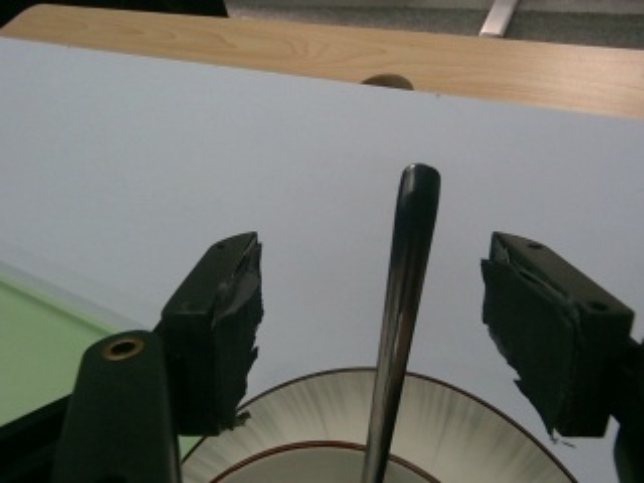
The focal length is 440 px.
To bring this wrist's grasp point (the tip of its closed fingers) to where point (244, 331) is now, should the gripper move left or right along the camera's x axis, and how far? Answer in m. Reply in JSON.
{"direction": "left", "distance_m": 0.027}

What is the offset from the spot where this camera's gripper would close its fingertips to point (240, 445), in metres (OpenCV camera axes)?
(-0.047, 0.080, 0.073)

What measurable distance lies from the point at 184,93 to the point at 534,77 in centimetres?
28.2

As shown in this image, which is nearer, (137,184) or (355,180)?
(355,180)

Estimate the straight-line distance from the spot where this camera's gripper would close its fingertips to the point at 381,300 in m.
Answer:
0.13

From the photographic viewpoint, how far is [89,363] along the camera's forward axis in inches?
2.58

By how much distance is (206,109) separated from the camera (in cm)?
35.7

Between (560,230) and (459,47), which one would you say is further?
(459,47)

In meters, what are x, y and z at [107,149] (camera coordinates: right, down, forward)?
(-0.172, -0.074, 0.357)

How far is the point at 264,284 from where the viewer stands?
258mm

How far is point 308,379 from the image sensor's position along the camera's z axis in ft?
0.61

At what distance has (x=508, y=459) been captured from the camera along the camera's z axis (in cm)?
16.0

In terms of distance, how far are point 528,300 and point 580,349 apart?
0.050 ft

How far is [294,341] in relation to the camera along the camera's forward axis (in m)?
0.23

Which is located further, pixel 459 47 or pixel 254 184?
pixel 459 47

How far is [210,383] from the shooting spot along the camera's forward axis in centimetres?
7.3

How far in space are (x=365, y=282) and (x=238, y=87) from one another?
0.703 ft

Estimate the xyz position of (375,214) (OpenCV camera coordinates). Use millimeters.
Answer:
(33, -17, 267)

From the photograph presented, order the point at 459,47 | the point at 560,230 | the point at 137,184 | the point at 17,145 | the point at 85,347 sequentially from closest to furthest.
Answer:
the point at 560,230
the point at 85,347
the point at 137,184
the point at 459,47
the point at 17,145

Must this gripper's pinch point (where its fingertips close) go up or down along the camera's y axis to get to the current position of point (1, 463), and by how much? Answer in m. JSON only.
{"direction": "down", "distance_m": 0.025}

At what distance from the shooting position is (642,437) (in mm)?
62

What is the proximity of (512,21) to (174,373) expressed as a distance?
1.52 meters

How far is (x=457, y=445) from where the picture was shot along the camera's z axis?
167mm

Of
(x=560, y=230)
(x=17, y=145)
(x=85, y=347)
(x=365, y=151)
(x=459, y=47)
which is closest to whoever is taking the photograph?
(x=560, y=230)

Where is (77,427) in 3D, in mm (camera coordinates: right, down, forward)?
(-30, 23, 54)

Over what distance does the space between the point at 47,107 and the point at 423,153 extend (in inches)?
13.77

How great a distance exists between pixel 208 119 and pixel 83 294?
0.16 metres
